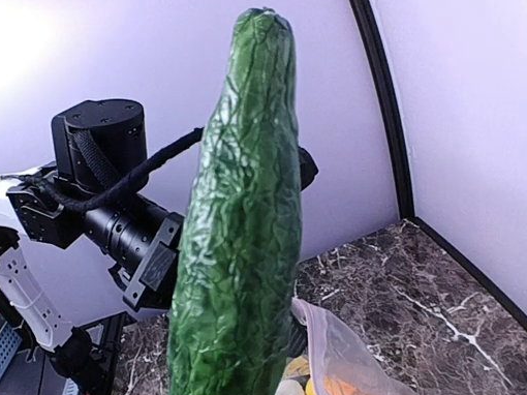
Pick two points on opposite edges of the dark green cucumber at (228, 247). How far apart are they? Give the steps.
Real size ≈ 2.4 cm
Edges: (181, 241), (298, 256)
Apparent size = sqrt((298 - 181)^2 + (256 - 241)^2) = 118 px
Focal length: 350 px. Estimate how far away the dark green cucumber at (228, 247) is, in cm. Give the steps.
Depth = focal length * real size / apparent size = 350 * 2.4 / 118 = 7.1 cm
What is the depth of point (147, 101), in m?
0.62
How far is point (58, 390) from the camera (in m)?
0.67
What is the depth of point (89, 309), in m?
0.86
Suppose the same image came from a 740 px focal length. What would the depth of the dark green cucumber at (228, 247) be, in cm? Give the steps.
Depth = focal length * real size / apparent size = 740 * 2.4 / 118 = 15.1 cm
